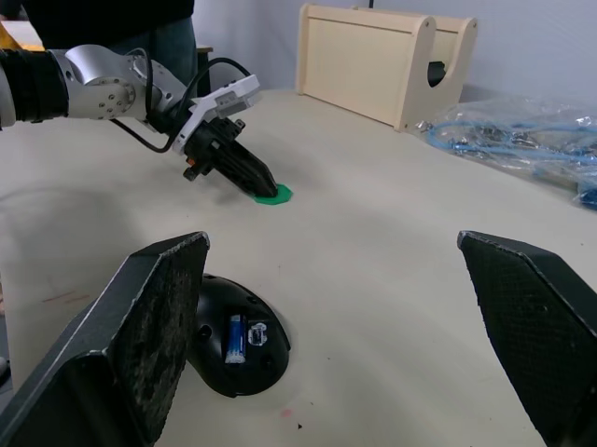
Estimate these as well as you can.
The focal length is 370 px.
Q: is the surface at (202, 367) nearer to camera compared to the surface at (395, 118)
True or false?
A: True.
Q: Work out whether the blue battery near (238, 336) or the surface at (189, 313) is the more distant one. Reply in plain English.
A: Comparing how far the blue battery near (238, 336) and the surface at (189, 313) are from the camera, the farther is the blue battery near (238, 336).
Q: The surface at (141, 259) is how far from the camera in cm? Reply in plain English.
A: The surface at (141, 259) sits 7.2 centimetres from the camera.
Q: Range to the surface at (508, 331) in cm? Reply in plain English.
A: From the viewpoint of this photo, the surface at (508, 331) is 7.8 centimetres away.
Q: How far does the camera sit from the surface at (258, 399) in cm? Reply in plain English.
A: The surface at (258, 399) sits 21.0 centimetres from the camera.
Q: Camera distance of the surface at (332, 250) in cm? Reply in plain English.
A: The distance from the camera to the surface at (332, 250) is 33.6 centimetres.
